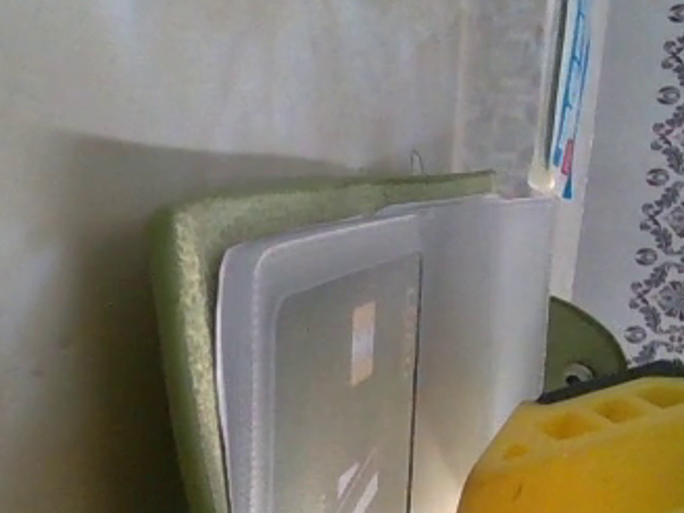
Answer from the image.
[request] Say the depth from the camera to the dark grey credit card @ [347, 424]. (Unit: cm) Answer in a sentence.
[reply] From where the picture was taken, the dark grey credit card @ [347, 424] is about 11.3 cm away.
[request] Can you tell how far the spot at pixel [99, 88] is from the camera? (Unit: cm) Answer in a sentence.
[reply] Measured from the camera, the spot at pixel [99, 88] is 7.9 cm away.
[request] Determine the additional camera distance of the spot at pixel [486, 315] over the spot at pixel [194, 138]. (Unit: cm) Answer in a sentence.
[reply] The distance from the camera to the spot at pixel [486, 315] exceeds that to the spot at pixel [194, 138] by 7.7 cm.
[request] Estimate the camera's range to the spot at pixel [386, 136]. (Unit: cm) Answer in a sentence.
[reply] The spot at pixel [386, 136] appears at a camera distance of 16.6 cm.
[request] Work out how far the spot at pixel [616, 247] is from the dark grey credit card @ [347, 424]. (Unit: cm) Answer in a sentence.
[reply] Measured point to point, the spot at pixel [616, 247] and the dark grey credit card @ [347, 424] are 59.5 cm apart.
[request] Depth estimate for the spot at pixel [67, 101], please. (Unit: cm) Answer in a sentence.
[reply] Relative to the camera, the spot at pixel [67, 101] sits at a depth of 7.5 cm.
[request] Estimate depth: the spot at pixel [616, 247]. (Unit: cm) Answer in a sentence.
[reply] The spot at pixel [616, 247] is at a depth of 67.0 cm.
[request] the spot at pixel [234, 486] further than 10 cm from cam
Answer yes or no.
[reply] no
